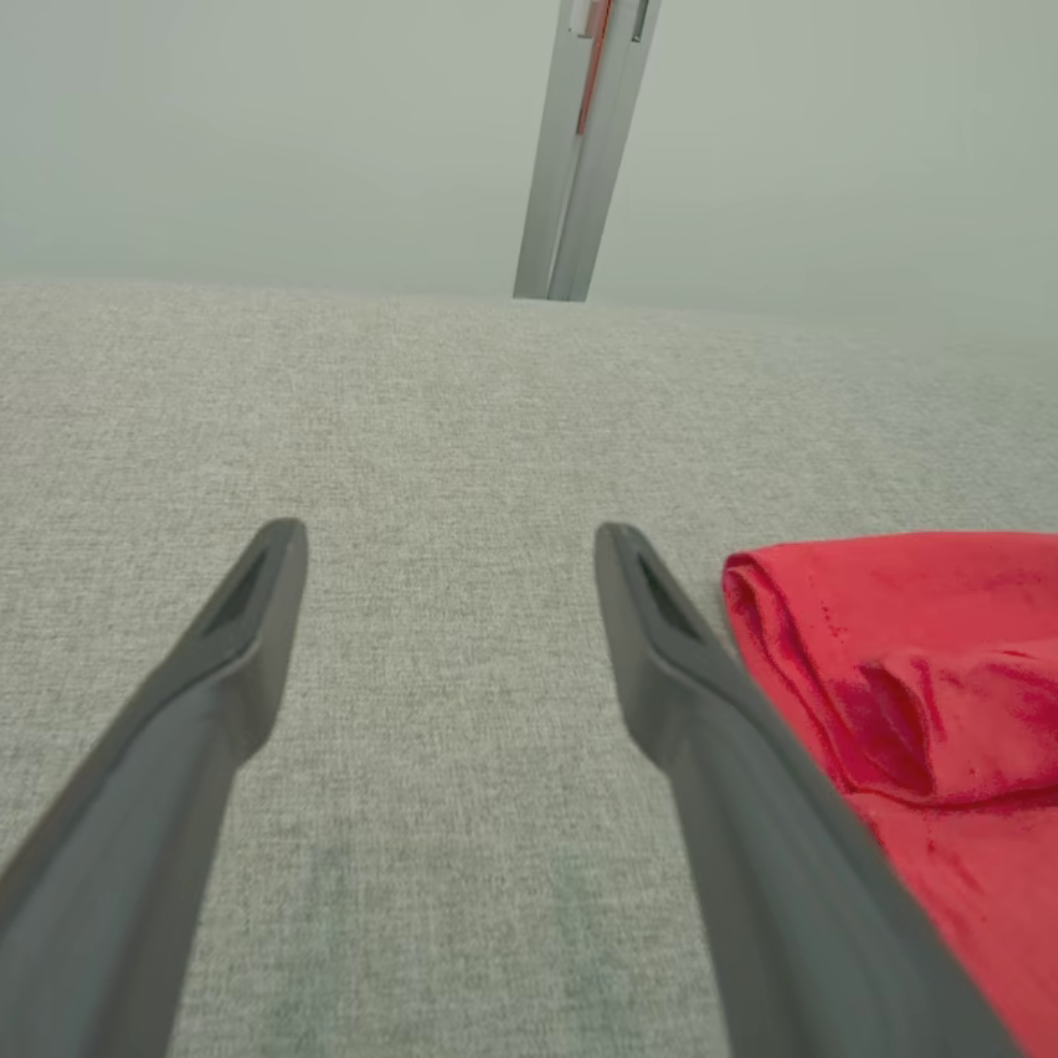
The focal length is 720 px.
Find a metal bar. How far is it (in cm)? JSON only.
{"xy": [584, 147], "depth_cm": 62.2}
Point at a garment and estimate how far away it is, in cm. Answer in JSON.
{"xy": [1029, 707], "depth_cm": 16.3}
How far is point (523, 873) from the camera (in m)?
0.150
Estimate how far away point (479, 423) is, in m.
0.271
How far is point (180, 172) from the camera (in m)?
0.609
